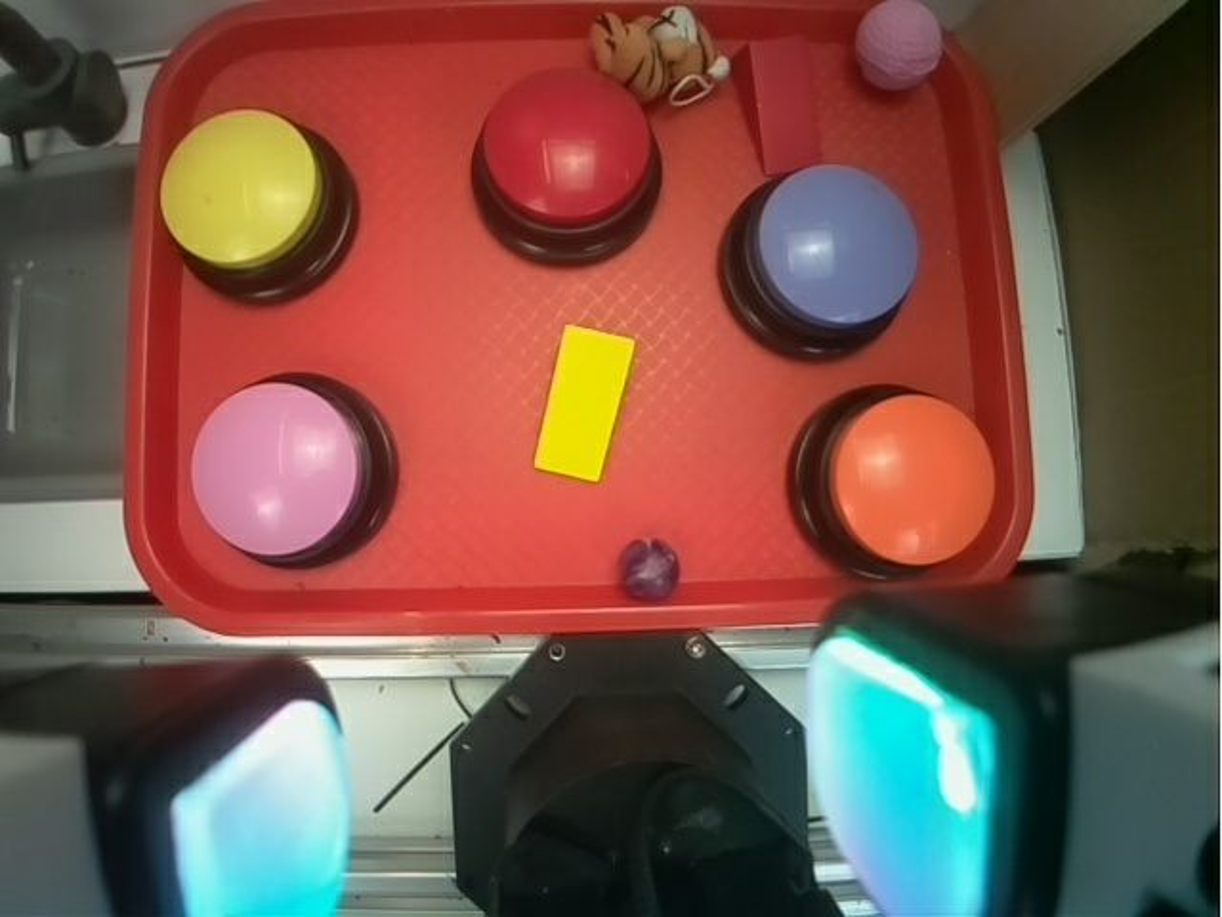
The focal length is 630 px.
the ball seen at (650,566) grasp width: 1.0 inches
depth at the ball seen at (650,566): 10.2 inches
